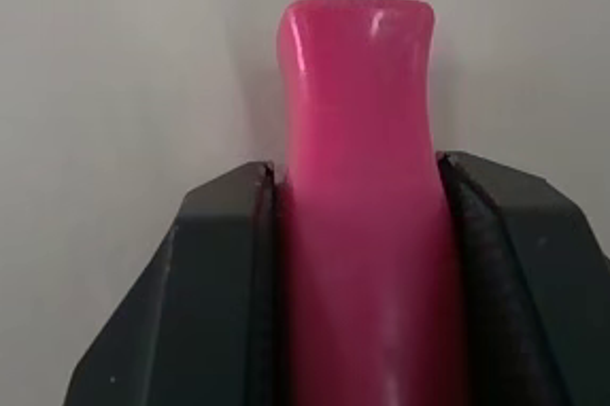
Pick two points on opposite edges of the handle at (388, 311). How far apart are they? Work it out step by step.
Actual size: about 1.6 cm
Endpoints: (286, 317), (460, 308)
Apparent size = sqrt((460 - 286)^2 + (317 - 308)^2) = 174 px
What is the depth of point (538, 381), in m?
0.061
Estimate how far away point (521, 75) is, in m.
0.110
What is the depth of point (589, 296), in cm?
6.6
